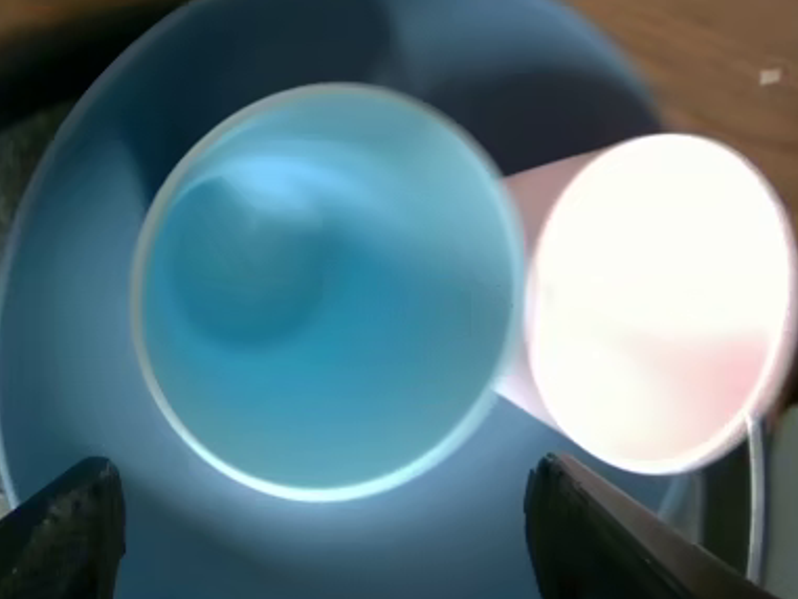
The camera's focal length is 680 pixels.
Query: If the pink cup located at [667, 300] is tapped gently on its right side as the camera sees it, so it shifts a bit, are the light-blue cup located at [327, 292] and the pink cup located at [667, 300] closer together or further apart afterwards?
Result: Closer together
Query: Pulling a string tight with the light-blue cup located at [327, 292] as the anchor and the pink cup located at [667, 300] as the far end, which way does it stretch in the image, right or left?
Result: Right
